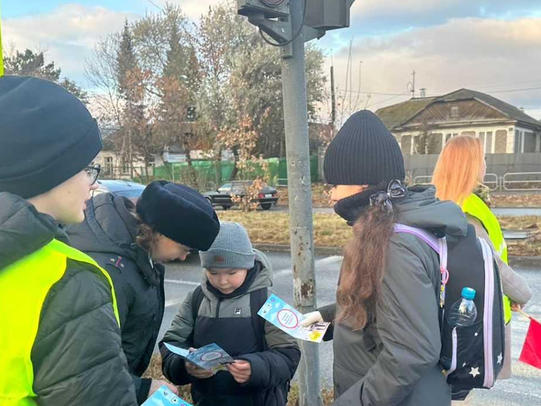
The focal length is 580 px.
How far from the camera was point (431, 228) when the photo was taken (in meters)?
1.99

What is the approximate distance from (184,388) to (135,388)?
8.39ft

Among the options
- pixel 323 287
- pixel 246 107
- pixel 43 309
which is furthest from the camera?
pixel 246 107

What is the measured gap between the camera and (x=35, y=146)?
1.42 meters

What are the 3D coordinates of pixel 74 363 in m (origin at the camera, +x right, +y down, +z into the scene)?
(-0.43, 0.35, 1.27)

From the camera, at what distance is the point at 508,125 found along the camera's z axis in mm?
51188

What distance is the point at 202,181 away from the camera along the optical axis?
2962cm

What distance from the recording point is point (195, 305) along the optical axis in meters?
2.67

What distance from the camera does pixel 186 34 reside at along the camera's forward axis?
34754 mm

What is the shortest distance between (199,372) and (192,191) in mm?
745

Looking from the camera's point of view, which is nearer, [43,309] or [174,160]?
[43,309]

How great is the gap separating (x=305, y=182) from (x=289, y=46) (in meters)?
0.83

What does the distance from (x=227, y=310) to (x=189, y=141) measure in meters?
32.3

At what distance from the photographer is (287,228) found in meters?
16.1

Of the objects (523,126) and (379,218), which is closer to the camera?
(379,218)

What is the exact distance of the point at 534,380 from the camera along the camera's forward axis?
550cm

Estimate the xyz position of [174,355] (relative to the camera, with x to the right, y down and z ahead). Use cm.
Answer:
(-42, 66, 249)

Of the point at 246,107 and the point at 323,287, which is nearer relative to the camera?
the point at 323,287

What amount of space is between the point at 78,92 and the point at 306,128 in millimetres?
35835

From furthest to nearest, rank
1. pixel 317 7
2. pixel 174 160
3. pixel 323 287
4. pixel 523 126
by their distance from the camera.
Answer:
pixel 523 126
pixel 174 160
pixel 323 287
pixel 317 7

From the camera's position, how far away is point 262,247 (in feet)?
46.6

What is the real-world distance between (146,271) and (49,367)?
804mm

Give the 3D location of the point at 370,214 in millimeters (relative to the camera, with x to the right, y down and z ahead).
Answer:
(354, 40, 2050)
